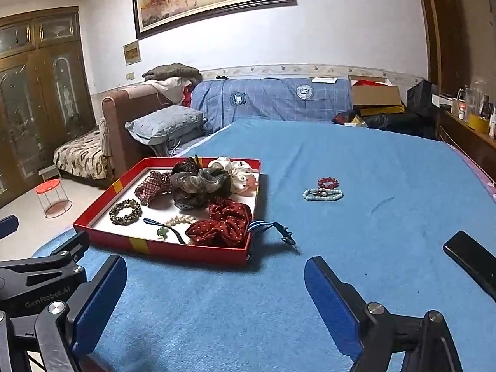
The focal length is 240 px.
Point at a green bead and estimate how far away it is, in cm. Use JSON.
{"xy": [162, 233], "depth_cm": 32.7}
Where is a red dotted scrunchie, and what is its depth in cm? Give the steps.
Location: (224, 223)
Endpoints: (197, 221), (249, 224)
Size in pixels = sqrt((249 - 197)^2 + (224 - 221)^2) = 52 px
Real size: about 6.7 cm
Distance from the camera = focal length * real size / size in pixels = 240 * 6.7 / 52 = 30.9 cm
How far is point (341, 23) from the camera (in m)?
1.370
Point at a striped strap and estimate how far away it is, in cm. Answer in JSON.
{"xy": [259, 224], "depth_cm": 28.8}
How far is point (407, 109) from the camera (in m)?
1.095
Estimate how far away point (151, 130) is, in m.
1.725
